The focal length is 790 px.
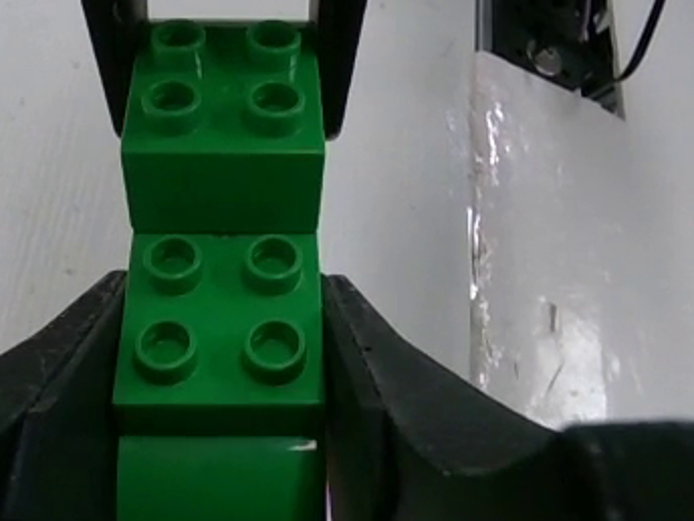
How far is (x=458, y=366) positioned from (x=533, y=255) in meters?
0.097

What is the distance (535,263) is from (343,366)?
0.401 m

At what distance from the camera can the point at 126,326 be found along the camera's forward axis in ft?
0.398

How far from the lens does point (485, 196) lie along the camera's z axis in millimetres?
481

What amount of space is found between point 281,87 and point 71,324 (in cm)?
5.0

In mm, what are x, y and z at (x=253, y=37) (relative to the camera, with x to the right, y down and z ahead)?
(-16, -38, 131)

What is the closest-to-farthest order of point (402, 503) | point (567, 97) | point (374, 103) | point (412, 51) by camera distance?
1. point (402, 503)
2. point (374, 103)
3. point (412, 51)
4. point (567, 97)

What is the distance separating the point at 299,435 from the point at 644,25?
61.5cm

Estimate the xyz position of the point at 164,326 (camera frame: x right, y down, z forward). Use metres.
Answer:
(-0.027, 0.010, 0.117)

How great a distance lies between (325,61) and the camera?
0.451ft

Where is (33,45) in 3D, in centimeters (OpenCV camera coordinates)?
(-14.9, -10.2, 35.7)

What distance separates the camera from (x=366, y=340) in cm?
10.7

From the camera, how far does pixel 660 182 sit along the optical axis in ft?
1.897

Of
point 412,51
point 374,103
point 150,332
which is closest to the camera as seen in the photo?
point 150,332

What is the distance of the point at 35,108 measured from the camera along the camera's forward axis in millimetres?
346

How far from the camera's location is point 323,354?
0.122 m

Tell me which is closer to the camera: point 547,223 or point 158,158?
point 158,158

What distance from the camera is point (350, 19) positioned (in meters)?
0.132

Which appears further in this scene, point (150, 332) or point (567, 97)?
point (567, 97)

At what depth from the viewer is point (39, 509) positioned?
0.078 m

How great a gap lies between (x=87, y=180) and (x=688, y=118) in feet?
1.561

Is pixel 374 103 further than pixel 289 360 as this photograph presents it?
Yes

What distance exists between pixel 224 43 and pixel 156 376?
2.33 inches
